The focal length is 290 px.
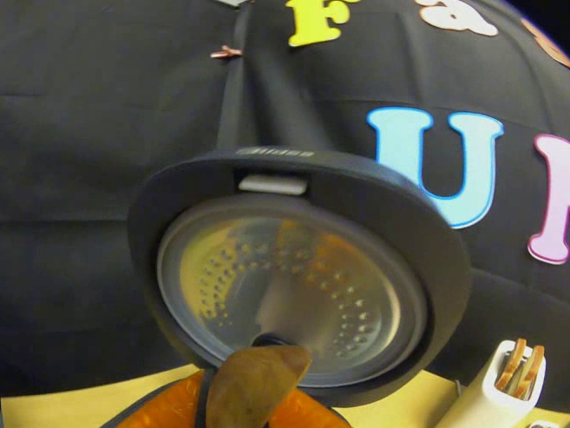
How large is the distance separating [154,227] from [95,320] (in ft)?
3.22

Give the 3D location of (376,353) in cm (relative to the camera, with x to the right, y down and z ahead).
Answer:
(7.0, 10.7, 16.7)

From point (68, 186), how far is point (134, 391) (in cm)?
75.1

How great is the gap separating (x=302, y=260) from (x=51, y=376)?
1.16 metres

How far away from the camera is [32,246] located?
1.989ft

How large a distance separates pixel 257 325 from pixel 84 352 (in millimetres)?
1037

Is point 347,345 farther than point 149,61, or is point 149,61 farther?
point 149,61

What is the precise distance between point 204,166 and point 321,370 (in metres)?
0.19

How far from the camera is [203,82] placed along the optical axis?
2.928 ft

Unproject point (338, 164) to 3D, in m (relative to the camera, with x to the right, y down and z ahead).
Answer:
(0.024, -0.024, 0.117)

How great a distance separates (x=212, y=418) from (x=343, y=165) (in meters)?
0.12

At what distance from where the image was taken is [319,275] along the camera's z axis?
15.5 cm

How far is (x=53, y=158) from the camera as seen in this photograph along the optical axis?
64.6 cm

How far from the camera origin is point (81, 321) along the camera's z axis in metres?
0.74

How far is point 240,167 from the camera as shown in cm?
12.8

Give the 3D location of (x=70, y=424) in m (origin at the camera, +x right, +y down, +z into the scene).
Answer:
(-0.341, 0.397, 0.225)

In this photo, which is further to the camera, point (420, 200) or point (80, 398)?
point (80, 398)

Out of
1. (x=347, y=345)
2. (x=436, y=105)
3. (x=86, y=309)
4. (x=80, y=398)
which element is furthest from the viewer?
(x=86, y=309)

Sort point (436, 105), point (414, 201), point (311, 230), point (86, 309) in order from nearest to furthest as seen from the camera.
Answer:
point (414, 201), point (311, 230), point (436, 105), point (86, 309)

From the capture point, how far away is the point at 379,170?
0.12 meters

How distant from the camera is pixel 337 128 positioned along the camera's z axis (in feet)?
2.38

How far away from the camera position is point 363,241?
12.9cm

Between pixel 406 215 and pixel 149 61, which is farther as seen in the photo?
pixel 149 61
